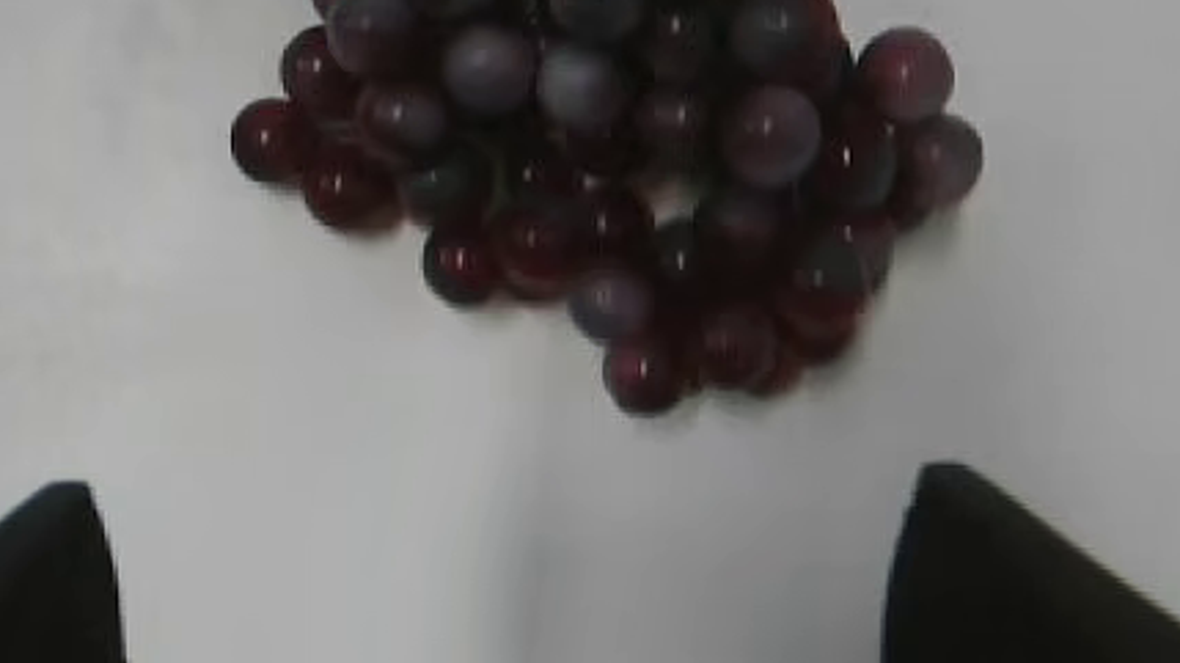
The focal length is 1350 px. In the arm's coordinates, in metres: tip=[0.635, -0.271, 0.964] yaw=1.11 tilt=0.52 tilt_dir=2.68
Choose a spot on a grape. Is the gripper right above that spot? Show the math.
Grape: at (592, 56)
Spot straight below the gripper: (502, 503)
Gap right in the picture ~ 0.016 m
Gap up in the picture ~ 0.080 m
Picture right, in the arm's axes = (cos(yaw), sin(yaw)) = (cos(1.11), sin(1.11)) = (0.445, 0.896)
Picture up, in the arm's axes = (-sin(yaw), cos(yaw)) = (-0.896, 0.445)
Move = gap right * picture right + gap up * picture up = 0.016 * (0.445, 0.896) + 0.080 * (-0.896, 0.445) = (-0.065, 0.050) m
Target = tip + move = (0.635, -0.271) + (-0.065, 0.050) = (0.570, -0.221) m
Distance to move = sqrt((-0.065)**2 + 0.050**2) = 0.082 m
Lined up (within 0.02 m)? 0.082 >= 0.02, so no
